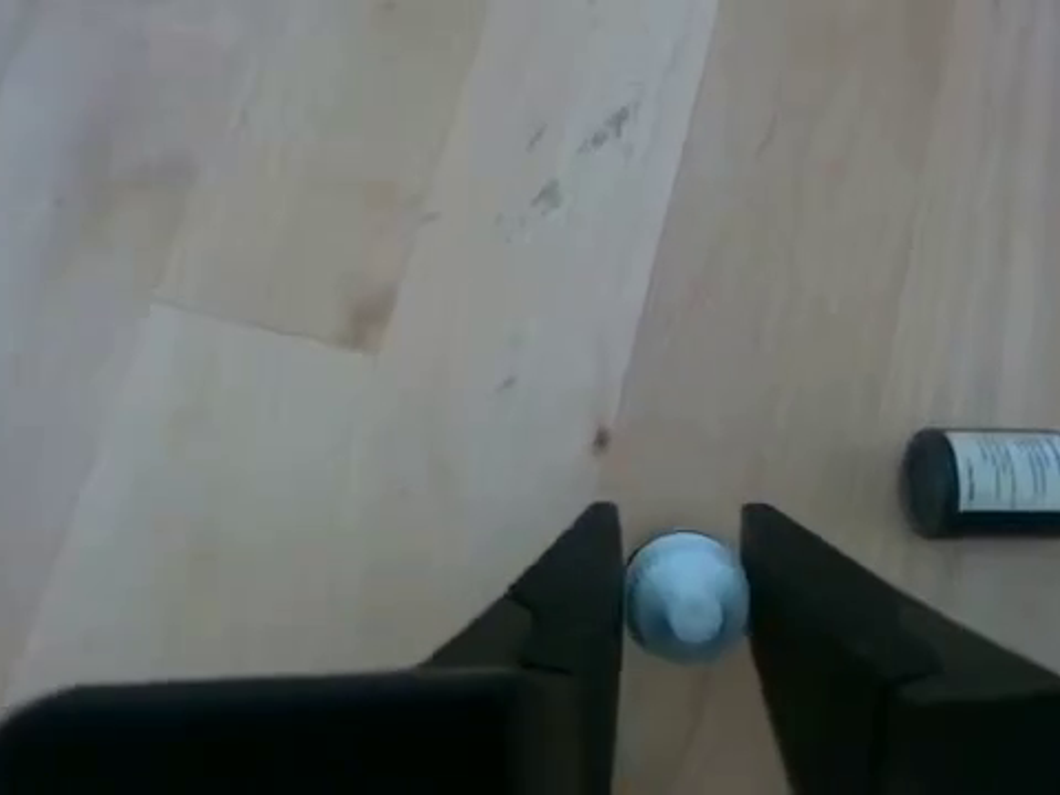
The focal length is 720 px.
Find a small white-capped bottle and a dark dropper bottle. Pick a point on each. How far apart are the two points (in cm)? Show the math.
Small white-capped bottle: pixel (685, 597), depth: about 9.4 cm
Dark dropper bottle: pixel (1052, 480), depth: about 10.8 cm
Gap across the image: about 5.9 cm
Depth gap = 10.8 - 9.4 = 1.4 cm
Straight-line distance = sqrt(gap across the image^2 + depth gap^2) = sqrt(5.9^2 + 1.4^2) = 6.1 cm
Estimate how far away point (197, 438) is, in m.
0.126
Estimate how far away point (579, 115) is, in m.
0.136
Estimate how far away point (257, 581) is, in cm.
12.1
